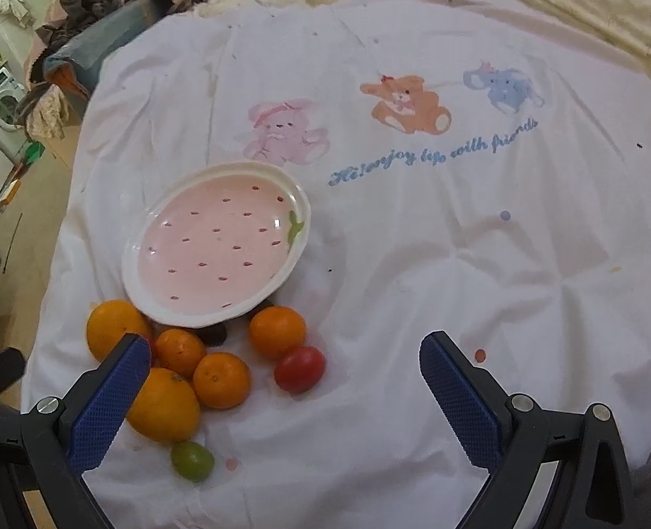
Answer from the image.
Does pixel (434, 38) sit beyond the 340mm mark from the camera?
yes

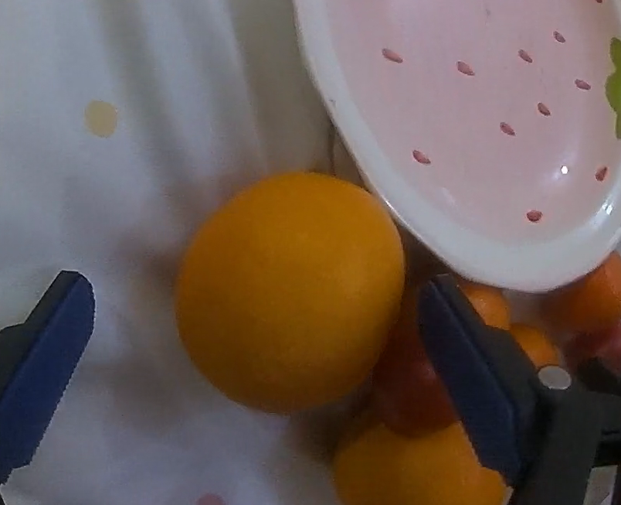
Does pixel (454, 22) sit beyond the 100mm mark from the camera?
yes

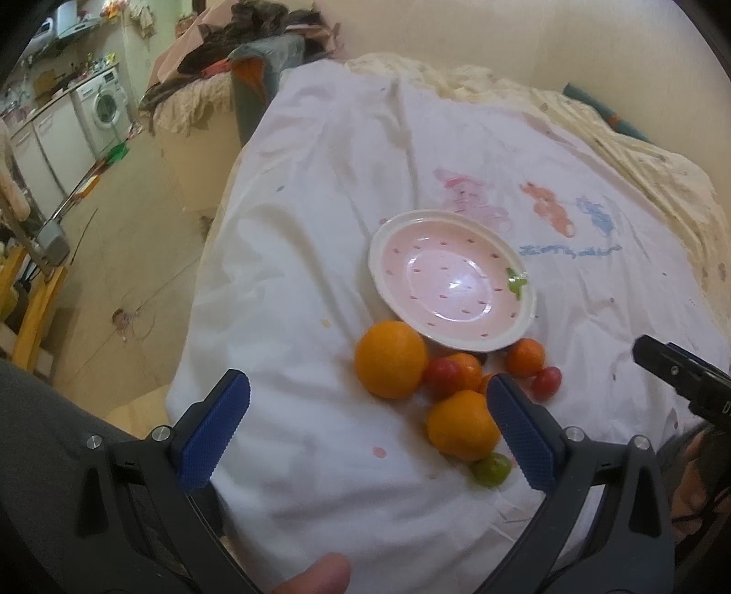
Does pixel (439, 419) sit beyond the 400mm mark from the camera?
no

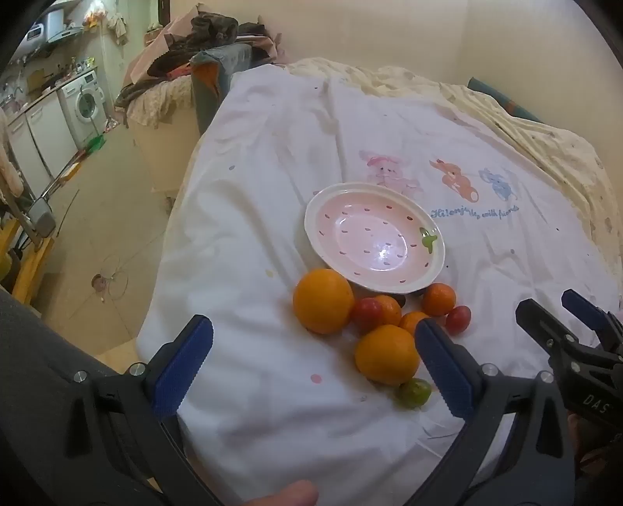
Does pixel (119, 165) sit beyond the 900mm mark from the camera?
yes

